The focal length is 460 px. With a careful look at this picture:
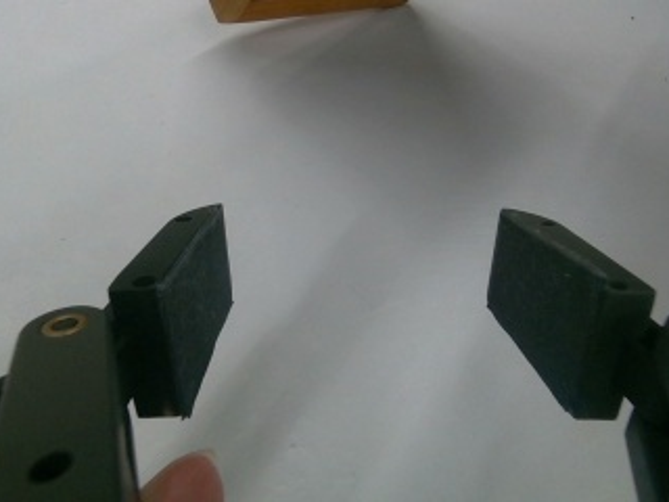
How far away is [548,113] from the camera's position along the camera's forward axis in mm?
220

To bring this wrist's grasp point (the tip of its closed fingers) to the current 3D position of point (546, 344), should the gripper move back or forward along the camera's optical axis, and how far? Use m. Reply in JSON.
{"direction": "back", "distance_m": 0.020}

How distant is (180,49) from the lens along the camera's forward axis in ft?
0.70

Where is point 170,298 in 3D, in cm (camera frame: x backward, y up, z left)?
(-7.5, -0.8, 2.7)

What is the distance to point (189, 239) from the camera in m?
0.09

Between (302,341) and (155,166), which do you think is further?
(155,166)

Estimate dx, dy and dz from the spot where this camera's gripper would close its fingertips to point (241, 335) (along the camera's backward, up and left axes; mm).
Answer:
(-36, -31, 33)

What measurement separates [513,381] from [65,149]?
0.18 meters

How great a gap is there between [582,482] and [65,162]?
0.20 m

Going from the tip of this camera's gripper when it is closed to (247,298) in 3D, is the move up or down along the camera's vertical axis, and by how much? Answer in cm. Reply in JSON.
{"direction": "down", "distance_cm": 2.0}

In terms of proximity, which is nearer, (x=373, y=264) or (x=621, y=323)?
(x=621, y=323)

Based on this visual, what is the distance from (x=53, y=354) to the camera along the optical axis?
0.07m

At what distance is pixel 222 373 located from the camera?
13.6 cm

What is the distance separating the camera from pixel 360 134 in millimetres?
197

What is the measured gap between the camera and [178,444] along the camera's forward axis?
4.91 inches

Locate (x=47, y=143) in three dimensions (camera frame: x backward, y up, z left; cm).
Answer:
(-17.4, 4.2, 11.1)

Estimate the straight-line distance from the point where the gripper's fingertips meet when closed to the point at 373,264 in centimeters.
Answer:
5.7

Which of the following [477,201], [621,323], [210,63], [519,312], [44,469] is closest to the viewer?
[44,469]

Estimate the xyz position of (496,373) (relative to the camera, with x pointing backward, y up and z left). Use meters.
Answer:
(-0.147, -0.040, -0.052)

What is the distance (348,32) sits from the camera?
0.772ft

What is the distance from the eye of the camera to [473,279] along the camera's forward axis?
16.5 cm

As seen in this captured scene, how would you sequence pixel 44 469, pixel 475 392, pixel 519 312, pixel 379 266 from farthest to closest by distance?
pixel 379 266 → pixel 475 392 → pixel 519 312 → pixel 44 469

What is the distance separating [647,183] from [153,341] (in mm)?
218

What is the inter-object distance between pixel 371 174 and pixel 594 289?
0.12m

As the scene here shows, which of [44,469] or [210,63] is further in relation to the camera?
[210,63]

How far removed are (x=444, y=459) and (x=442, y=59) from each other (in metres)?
0.19

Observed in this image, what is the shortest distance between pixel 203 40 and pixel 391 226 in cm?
13.4
